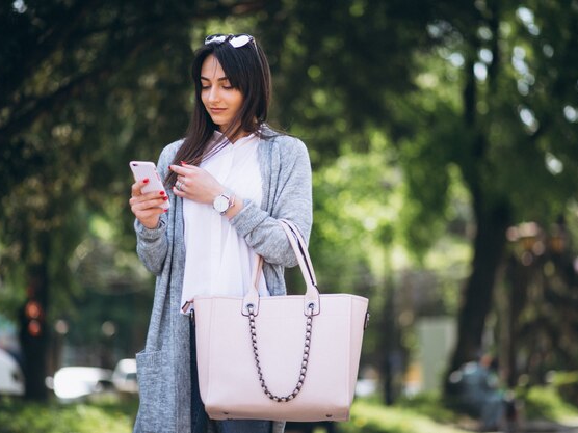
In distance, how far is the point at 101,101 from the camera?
12.1m

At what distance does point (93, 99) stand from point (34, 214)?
3205mm

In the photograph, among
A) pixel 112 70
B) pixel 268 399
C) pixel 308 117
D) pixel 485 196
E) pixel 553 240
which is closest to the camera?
pixel 268 399

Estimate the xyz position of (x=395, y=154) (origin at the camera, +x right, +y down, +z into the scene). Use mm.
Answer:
(2122, -1242, 21488)

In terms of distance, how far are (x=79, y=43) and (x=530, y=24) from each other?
6.18 metres

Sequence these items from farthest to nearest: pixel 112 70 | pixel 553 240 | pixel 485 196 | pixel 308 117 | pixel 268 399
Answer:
pixel 553 240
pixel 485 196
pixel 308 117
pixel 112 70
pixel 268 399

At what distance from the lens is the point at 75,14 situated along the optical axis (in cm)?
932

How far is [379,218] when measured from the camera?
25.5 m

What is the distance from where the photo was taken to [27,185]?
13.4 m

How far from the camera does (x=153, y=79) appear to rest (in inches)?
507

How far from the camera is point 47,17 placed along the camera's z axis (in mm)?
9145

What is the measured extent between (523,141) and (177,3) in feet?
28.9

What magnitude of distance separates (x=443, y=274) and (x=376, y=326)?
214 inches

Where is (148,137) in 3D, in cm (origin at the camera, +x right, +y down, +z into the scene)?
(-176, -99, 1352)

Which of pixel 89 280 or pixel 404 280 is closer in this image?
pixel 89 280

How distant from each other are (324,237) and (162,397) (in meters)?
17.7

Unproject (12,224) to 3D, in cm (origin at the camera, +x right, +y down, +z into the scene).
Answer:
(-371, 11, 1451)

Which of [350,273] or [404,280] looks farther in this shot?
[404,280]

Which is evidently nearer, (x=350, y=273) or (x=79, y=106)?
(x=79, y=106)

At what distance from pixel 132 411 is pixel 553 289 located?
15.7 metres

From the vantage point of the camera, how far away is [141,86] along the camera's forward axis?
12.9 meters

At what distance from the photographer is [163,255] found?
3.46 meters

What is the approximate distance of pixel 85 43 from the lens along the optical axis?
1098cm
